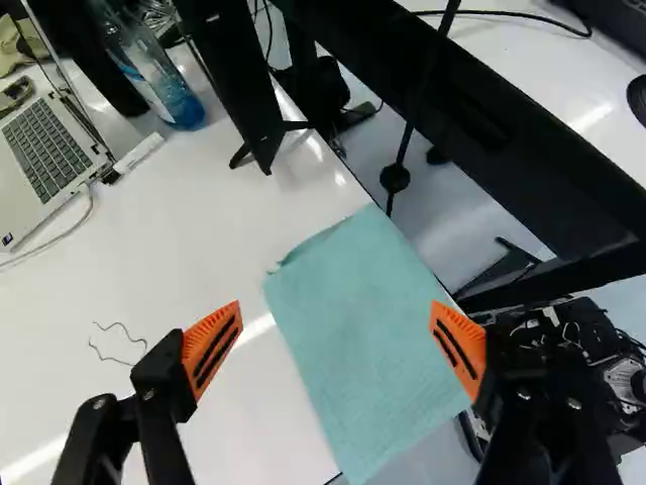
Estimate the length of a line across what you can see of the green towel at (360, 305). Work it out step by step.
True size ≈ 25.3 cm
Edges: (328, 229), (419, 440)
Apparent size = sqrt((419 - 328)^2 + (440 - 229)^2) = 230 px
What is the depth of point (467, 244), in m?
1.121
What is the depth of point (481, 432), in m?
0.790
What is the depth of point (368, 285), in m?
0.297
